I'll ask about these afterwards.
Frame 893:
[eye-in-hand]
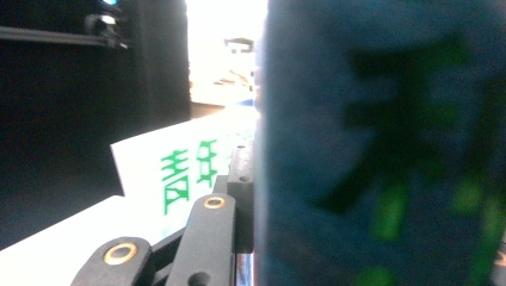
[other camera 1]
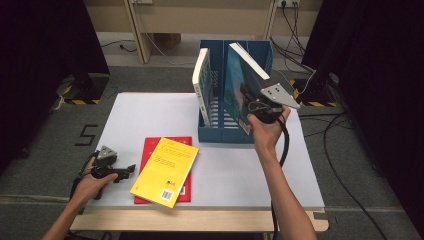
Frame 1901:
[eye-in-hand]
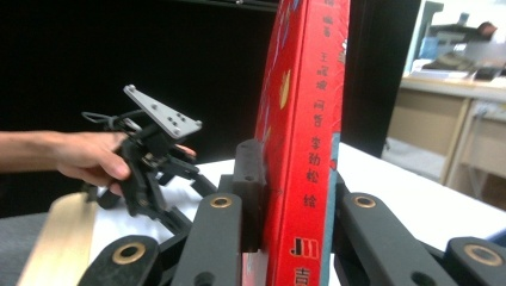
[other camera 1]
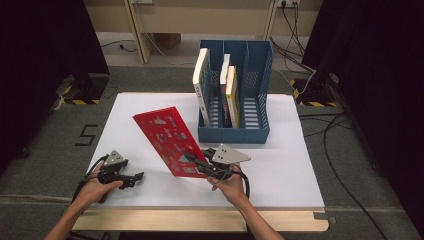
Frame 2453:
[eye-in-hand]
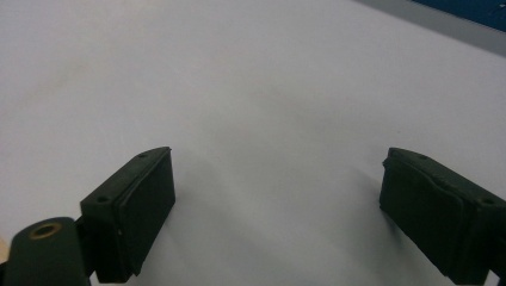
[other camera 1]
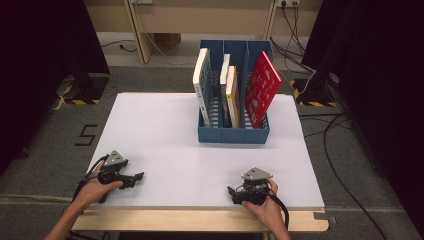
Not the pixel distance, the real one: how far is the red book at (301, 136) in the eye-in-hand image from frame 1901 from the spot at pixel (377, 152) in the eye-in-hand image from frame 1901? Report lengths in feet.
5
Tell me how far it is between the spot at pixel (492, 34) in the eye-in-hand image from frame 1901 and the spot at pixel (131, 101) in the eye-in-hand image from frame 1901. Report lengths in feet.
13
